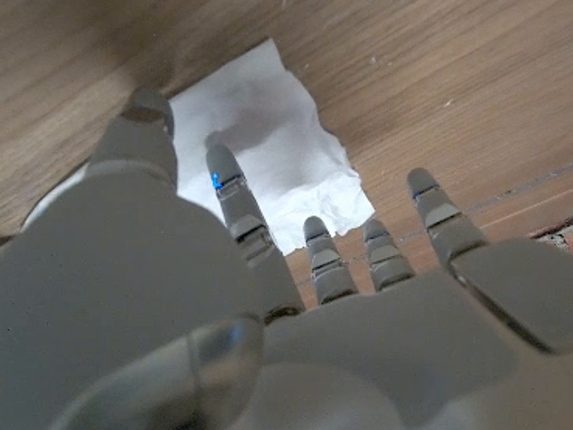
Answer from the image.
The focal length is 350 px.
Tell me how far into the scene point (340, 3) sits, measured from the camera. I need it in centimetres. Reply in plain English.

13.7cm from the camera.

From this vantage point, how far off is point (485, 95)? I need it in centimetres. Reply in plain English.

The depth is 21.4cm.

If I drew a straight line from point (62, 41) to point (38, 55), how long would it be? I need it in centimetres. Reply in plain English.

That's roughly 1.1cm.

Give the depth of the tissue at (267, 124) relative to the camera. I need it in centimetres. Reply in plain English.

It's about 17.3cm away.

